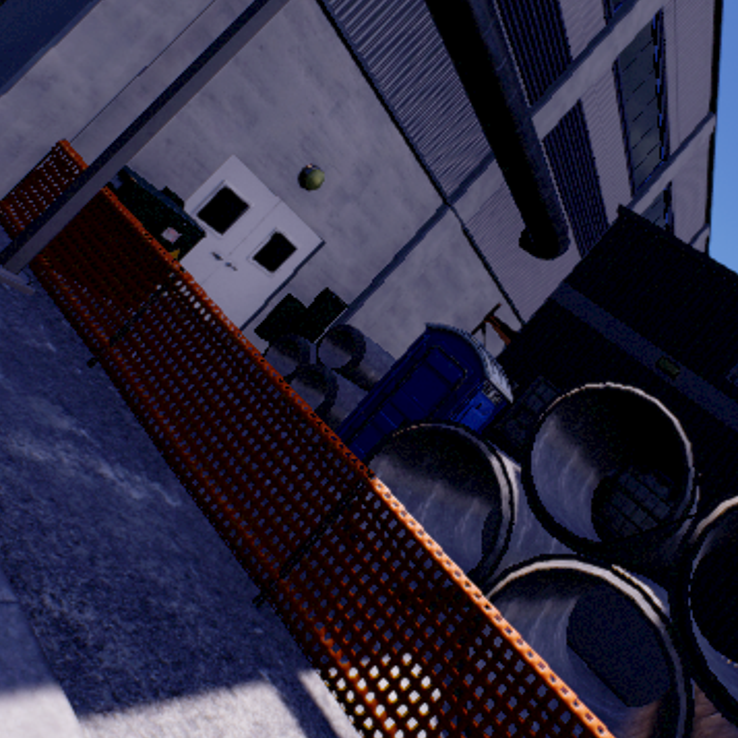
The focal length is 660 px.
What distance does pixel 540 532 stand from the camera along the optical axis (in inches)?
338

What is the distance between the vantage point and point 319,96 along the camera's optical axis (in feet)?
34.7

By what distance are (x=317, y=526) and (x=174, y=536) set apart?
3.40 feet

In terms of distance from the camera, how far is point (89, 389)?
6471 millimetres

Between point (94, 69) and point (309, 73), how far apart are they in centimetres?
326

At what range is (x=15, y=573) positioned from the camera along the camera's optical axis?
3862mm

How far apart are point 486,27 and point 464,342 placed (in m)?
5.07

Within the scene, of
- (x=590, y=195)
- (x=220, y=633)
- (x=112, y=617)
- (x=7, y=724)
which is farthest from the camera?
(x=590, y=195)

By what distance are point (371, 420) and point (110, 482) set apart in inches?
243

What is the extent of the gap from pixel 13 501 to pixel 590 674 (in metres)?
10.6

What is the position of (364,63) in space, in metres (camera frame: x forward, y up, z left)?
(10.35, 4.99, 0.05)

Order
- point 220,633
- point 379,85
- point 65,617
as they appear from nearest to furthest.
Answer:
1. point 65,617
2. point 220,633
3. point 379,85

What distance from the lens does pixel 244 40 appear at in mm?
7017

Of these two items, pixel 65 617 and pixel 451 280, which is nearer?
pixel 65 617

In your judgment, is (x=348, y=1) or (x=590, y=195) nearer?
(x=348, y=1)

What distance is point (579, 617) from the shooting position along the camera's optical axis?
1244cm

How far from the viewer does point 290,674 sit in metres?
4.93

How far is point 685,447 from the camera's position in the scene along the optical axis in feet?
23.8

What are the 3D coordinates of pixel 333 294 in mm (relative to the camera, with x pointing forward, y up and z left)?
(13736, 1590, 648)

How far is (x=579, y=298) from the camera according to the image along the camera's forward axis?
1413cm

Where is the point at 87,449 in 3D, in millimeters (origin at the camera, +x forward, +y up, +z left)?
(5513, -564, 2080)

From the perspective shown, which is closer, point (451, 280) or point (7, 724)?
point (7, 724)

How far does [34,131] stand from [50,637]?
664 cm
